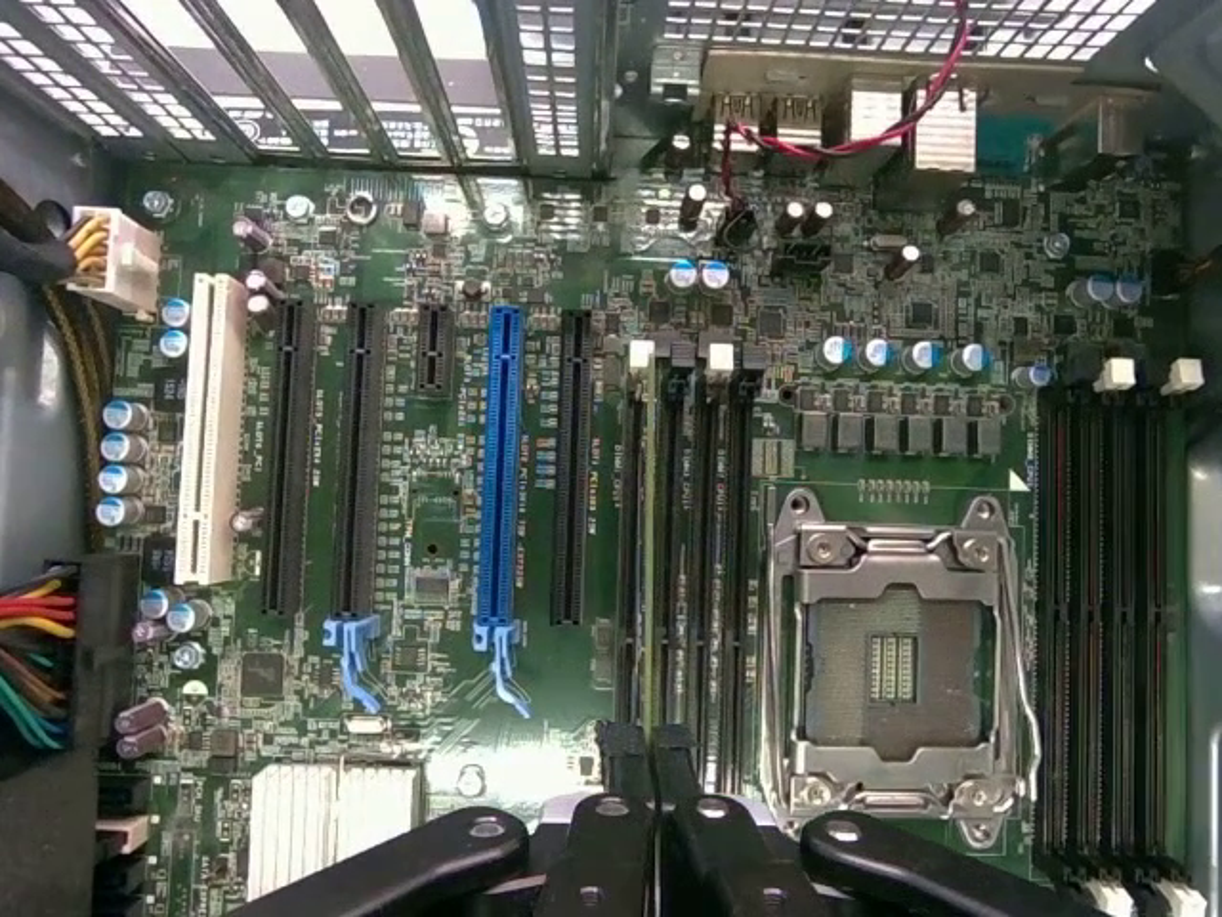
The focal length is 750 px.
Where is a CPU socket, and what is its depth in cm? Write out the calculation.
Location: (898, 711)
Edge pixels: (896, 814), (905, 523)
Size in pixels = sqrt((905 - 896)^2 + (814 - 523)^2) = 291 px
Physical size: about 8.4 cm
Depth = focal length * physical size / size in pixels = 750 * 8.4 / 291 = 21.6 cm
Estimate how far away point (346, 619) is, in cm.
20.8
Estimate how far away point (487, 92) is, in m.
0.185
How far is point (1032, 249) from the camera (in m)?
0.232
